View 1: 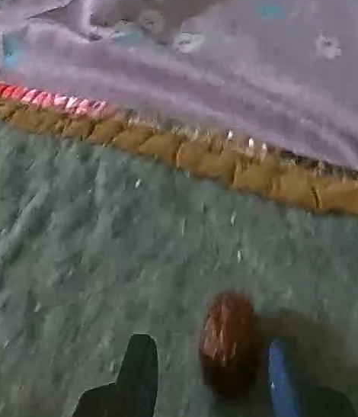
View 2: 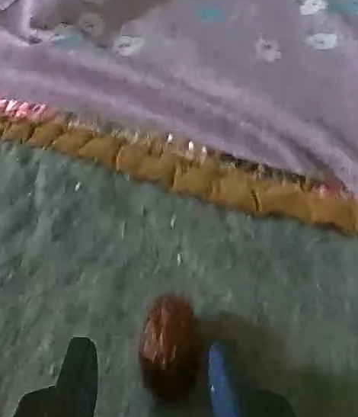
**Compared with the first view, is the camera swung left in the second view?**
No

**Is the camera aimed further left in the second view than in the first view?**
No

